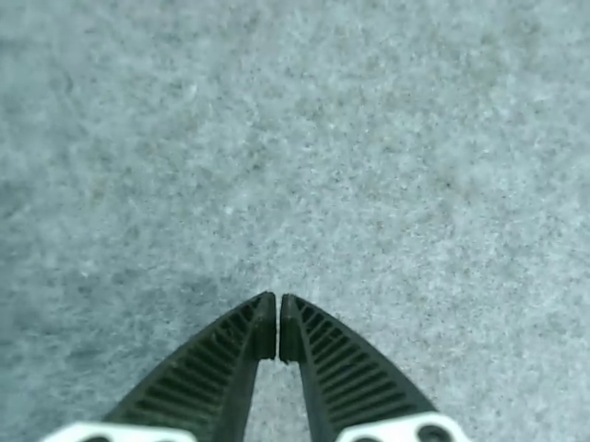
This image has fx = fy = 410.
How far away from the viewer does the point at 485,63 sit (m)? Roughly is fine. 0.19 m.
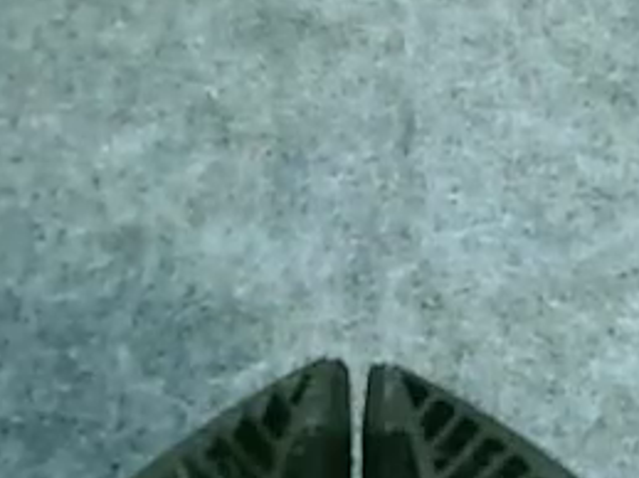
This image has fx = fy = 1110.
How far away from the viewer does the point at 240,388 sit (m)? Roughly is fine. 0.17 m.
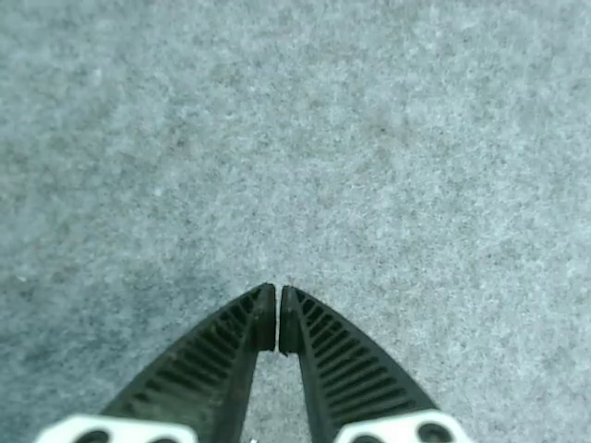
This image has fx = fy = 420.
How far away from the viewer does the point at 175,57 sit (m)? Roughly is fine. 0.18 m.
